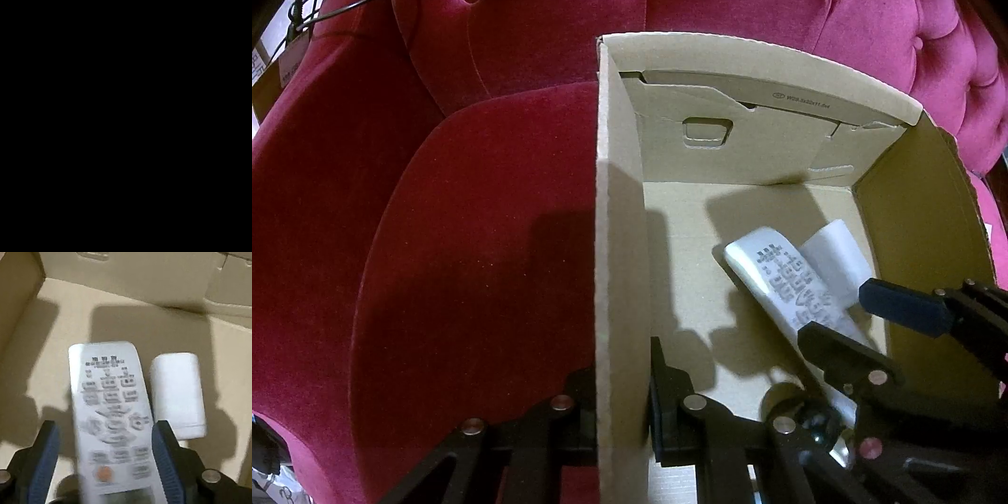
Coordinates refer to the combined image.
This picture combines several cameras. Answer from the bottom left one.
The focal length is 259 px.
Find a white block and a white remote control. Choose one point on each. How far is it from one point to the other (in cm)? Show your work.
White block: at (178, 393), depth ≈ 14.1 cm
White remote control: at (117, 439), depth ≈ 14.3 cm
Offset across the image ≈ 4.3 cm
Depth offset = 14.3 - 14.1 = 0.2 cm
Straight-line distance = √(offset across the image² + depth offset²) = √(4.3² + 0.2²) = 4.3 cm
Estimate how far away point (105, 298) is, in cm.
21.5
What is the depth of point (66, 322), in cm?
21.1
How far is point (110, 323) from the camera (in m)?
0.206
